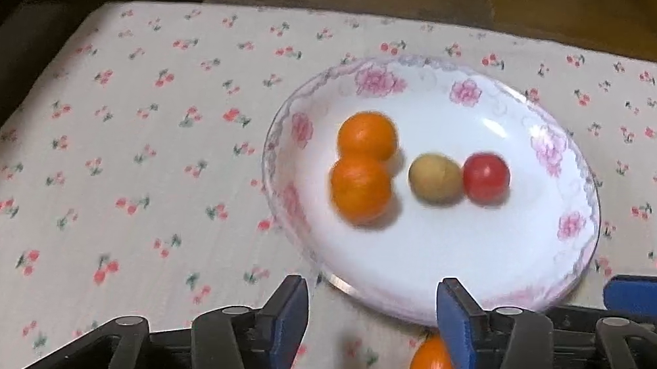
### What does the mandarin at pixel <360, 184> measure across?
roughly 1.2 in

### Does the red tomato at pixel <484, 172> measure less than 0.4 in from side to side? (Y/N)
N

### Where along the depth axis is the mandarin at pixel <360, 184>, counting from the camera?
Roughly 9.8 in.

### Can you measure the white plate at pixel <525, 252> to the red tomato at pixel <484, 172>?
Just about 2.0 in.

